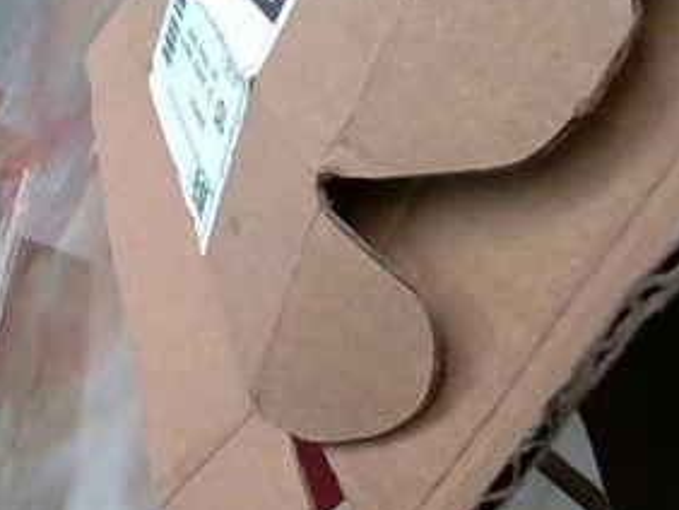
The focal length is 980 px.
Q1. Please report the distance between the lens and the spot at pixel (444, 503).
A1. ~7.7 cm

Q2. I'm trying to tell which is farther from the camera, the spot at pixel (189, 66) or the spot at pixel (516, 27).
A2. The spot at pixel (189, 66)

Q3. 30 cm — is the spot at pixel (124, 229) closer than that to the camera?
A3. Yep

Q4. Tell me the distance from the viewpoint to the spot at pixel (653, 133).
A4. ~6.9 cm

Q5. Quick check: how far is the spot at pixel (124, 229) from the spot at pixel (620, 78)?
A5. ~12.7 cm

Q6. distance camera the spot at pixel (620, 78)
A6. ~7.2 cm

